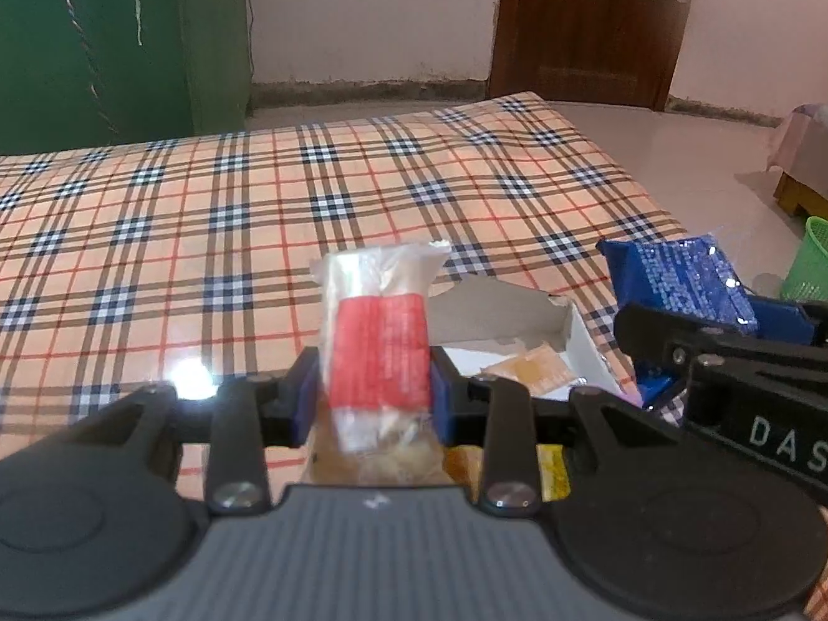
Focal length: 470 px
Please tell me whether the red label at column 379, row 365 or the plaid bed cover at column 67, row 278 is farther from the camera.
The plaid bed cover.

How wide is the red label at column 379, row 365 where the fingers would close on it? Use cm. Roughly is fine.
3 cm.

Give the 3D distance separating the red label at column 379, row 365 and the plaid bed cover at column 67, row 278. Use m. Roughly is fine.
0.35 m.

